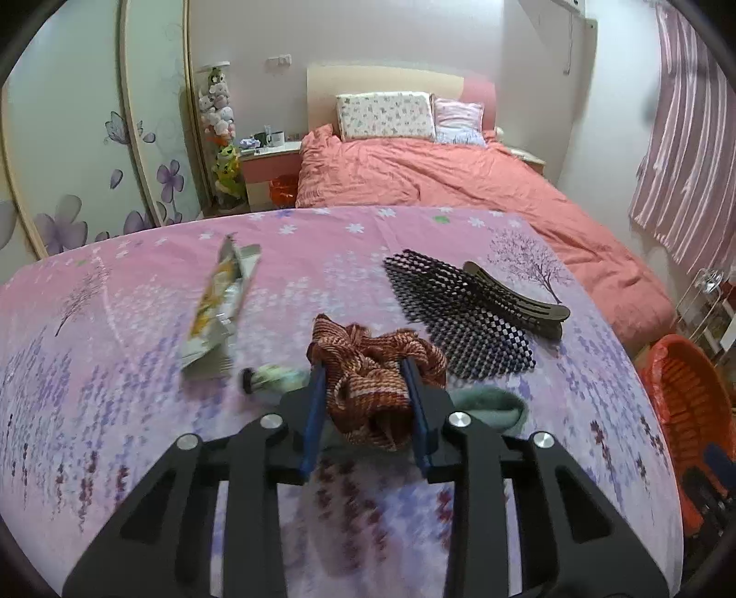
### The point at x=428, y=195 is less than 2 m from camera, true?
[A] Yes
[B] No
[A] Yes

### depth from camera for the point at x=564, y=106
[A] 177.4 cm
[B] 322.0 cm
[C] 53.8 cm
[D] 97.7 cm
[A] 177.4 cm

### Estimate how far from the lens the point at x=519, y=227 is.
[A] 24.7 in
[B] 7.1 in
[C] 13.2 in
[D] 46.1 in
[C] 13.2 in

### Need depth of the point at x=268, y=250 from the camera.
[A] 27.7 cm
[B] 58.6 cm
[A] 27.7 cm

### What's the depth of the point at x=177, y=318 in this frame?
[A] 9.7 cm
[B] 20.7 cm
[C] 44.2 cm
[B] 20.7 cm

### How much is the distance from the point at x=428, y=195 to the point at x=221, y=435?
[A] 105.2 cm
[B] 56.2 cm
[A] 105.2 cm

